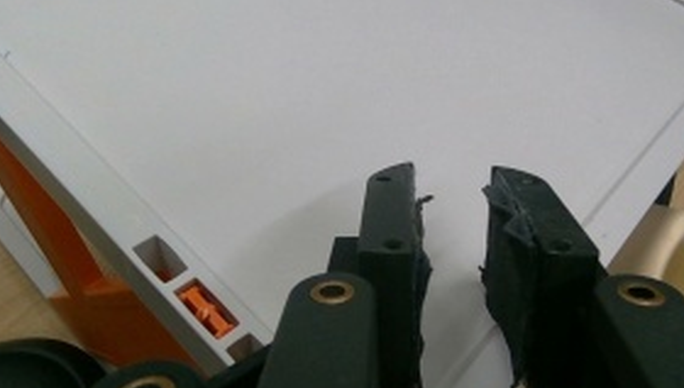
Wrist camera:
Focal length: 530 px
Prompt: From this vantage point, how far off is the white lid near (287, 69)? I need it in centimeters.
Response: Estimated at 13.9 cm.

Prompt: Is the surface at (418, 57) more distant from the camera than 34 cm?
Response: nope

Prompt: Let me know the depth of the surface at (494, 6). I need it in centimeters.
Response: I'd say 18.6 cm.

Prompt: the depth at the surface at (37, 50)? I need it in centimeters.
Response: Roughly 12.1 cm.

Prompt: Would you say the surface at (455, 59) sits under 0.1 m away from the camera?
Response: nope

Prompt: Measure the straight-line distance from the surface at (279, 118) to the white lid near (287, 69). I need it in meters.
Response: ~0.023 m

